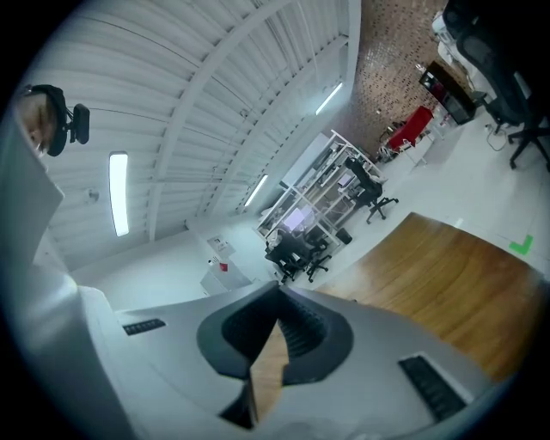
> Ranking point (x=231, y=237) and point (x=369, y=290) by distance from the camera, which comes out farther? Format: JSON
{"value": "point (x=231, y=237)"}
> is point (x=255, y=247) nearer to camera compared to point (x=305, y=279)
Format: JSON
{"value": false}
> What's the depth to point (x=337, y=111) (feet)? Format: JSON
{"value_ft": 9.7}
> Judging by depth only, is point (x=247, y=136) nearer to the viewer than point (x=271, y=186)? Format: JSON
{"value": true}
